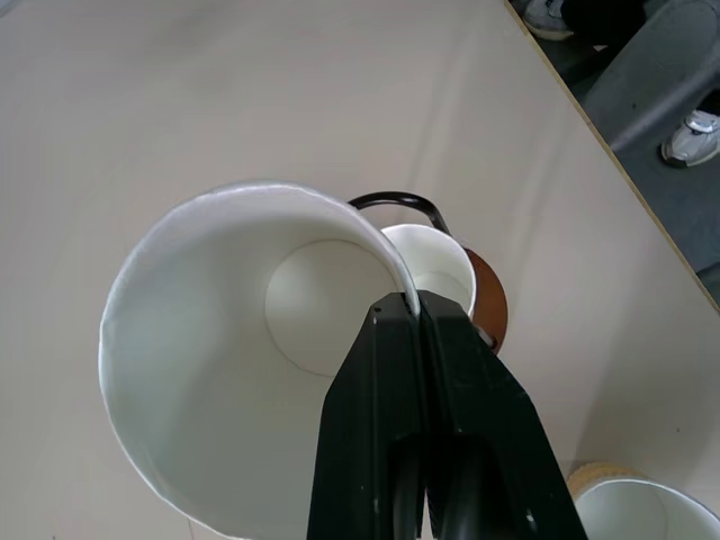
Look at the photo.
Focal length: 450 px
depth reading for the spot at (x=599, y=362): 0.283 m
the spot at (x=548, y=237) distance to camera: 0.305 m
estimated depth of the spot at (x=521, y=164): 0.320 m
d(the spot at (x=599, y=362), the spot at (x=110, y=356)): 0.282 m
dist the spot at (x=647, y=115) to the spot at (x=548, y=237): 0.271 m
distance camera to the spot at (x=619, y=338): 0.282 m
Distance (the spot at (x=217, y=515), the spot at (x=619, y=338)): 0.273 m
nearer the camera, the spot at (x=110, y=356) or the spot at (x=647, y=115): The spot at (x=110, y=356)
